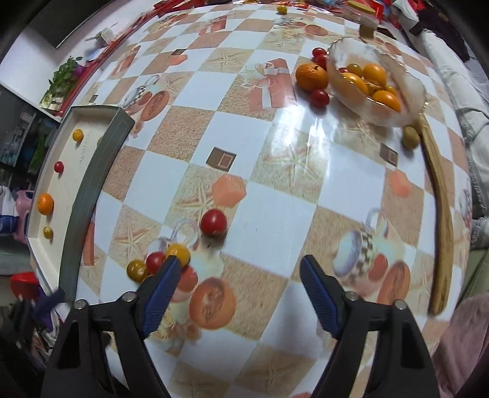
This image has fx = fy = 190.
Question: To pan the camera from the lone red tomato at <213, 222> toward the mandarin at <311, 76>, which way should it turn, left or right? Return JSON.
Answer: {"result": "right"}

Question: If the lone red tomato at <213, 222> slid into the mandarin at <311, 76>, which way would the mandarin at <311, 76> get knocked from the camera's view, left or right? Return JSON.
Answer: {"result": "right"}

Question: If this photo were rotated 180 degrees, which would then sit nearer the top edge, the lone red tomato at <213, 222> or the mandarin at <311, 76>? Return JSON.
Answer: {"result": "the lone red tomato"}

